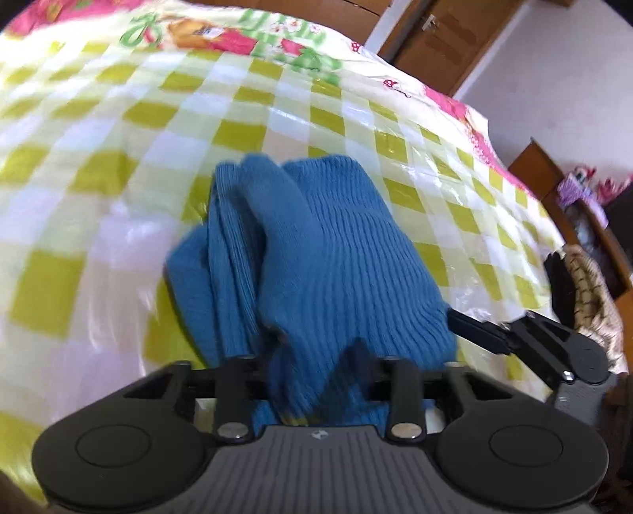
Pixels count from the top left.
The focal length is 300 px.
deeper of the spot at pixel (x=301, y=351) and the spot at pixel (x=550, y=129) = The spot at pixel (x=550, y=129)
far object the spot at pixel (x=99, y=129) vs the spot at pixel (x=323, y=503) = The spot at pixel (x=99, y=129)
farthest of the spot at pixel (x=475, y=226) and the spot at pixel (x=123, y=104) = The spot at pixel (x=475, y=226)
depth to the spot at pixel (x=262, y=504) = 0.04 meters
distance from the spot at pixel (x=475, y=226) to the spot at pixel (x=262, y=504) = 0.46 meters
